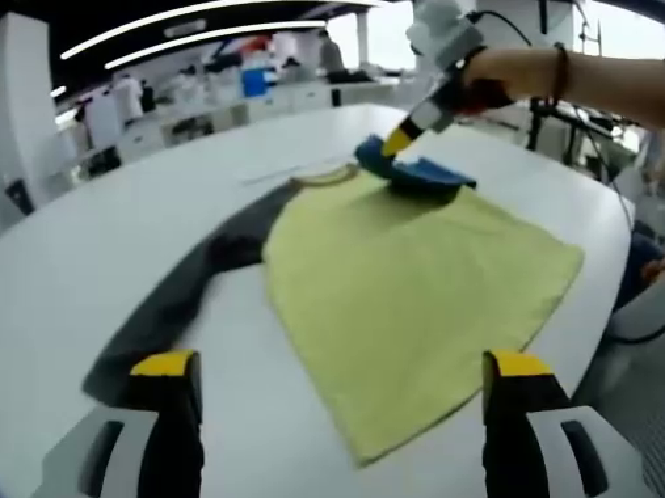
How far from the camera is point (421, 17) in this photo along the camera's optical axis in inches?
7.50

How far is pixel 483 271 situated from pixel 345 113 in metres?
0.944

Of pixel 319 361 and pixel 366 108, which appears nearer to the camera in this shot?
pixel 319 361

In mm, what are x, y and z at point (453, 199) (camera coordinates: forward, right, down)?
(404, 189, -76)

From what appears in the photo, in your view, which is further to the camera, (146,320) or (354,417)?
(146,320)

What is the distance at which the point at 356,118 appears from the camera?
919 millimetres

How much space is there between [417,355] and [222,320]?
0.185 meters

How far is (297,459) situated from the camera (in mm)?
150

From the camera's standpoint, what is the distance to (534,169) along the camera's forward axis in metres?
0.512

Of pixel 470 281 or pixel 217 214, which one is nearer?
pixel 470 281

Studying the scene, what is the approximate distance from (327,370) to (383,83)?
9.889 ft

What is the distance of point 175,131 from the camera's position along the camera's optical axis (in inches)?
152.64

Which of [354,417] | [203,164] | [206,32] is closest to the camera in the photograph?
[354,417]

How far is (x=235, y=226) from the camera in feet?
1.202

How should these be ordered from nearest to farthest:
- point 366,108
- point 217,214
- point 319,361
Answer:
point 319,361 < point 217,214 < point 366,108

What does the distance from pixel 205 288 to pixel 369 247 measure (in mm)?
197

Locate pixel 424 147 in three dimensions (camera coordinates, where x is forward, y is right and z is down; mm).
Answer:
(630, 226, -250)

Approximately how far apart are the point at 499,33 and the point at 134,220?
17.224 ft

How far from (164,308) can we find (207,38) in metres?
6.631

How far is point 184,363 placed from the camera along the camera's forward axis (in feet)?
0.289

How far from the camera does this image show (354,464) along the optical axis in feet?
0.476

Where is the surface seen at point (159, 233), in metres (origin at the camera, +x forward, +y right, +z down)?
(0.396, -0.286, -0.022)

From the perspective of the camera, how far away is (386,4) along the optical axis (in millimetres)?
3830
